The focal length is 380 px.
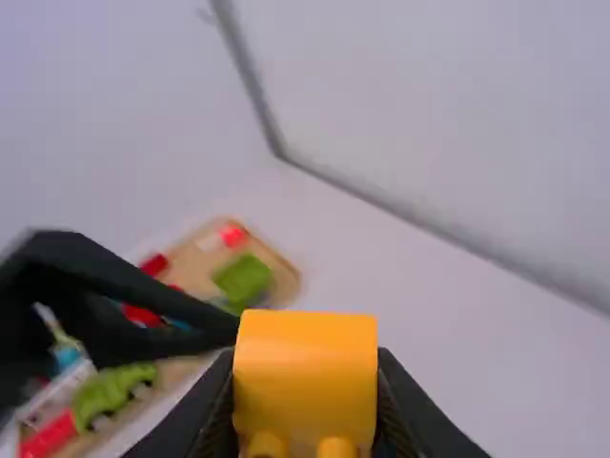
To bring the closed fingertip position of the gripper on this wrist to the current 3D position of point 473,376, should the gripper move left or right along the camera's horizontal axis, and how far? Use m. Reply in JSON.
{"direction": "right", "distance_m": 0.152}

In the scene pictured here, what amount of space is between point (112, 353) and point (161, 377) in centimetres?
32.6

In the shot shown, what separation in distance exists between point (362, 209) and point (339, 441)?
0.532 metres

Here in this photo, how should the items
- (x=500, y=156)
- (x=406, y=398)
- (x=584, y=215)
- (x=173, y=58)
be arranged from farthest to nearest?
(x=173, y=58) > (x=500, y=156) > (x=584, y=215) > (x=406, y=398)

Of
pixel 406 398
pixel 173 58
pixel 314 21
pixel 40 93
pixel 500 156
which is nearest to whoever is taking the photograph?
pixel 406 398

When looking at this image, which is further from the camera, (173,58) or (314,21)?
(173,58)

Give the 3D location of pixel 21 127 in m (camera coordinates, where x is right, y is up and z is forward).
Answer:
(-0.457, 0.170, 0.593)

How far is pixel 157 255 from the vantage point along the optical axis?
0.603 meters

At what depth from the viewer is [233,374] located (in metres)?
0.082

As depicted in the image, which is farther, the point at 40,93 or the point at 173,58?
the point at 173,58

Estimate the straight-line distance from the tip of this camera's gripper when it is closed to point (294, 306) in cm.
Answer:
38.5

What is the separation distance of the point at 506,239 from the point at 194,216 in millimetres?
563

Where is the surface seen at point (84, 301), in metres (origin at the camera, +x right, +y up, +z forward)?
(-0.085, -0.026, 0.142)

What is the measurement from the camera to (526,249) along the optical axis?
0.414 m

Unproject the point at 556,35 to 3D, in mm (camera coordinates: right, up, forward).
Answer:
(188, 149, 278)

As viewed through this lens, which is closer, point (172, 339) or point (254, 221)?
point (172, 339)

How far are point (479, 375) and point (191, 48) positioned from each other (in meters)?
0.686

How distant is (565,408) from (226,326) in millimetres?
305

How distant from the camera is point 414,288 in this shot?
1.448 ft

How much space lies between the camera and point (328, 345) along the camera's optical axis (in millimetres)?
82

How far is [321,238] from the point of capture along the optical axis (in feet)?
1.874

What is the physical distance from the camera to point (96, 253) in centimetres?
14.2

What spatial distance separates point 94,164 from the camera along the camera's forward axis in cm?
66.7

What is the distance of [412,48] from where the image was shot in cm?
39.5

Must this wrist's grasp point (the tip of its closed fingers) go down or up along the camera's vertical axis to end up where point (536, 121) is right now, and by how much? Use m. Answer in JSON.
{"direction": "up", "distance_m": 0.133}

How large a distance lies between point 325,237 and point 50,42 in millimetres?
522

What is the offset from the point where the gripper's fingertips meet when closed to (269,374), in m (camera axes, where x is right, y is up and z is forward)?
(-0.009, 0.004, -0.014)
